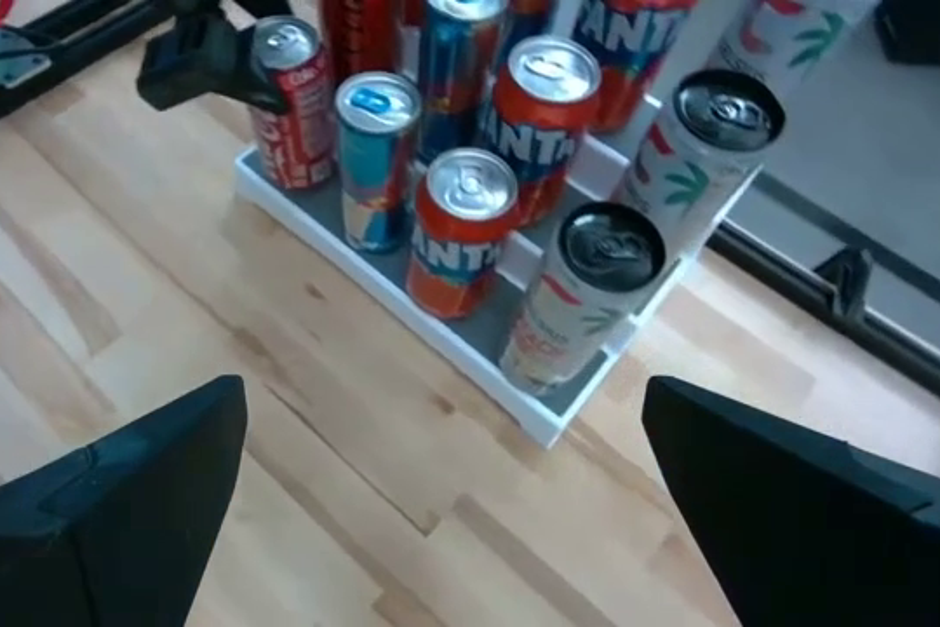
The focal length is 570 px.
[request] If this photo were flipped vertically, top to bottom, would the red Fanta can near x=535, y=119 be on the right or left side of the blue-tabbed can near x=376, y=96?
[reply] Right.
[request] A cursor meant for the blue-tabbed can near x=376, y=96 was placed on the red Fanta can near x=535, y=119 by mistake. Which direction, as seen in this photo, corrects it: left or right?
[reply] Left.
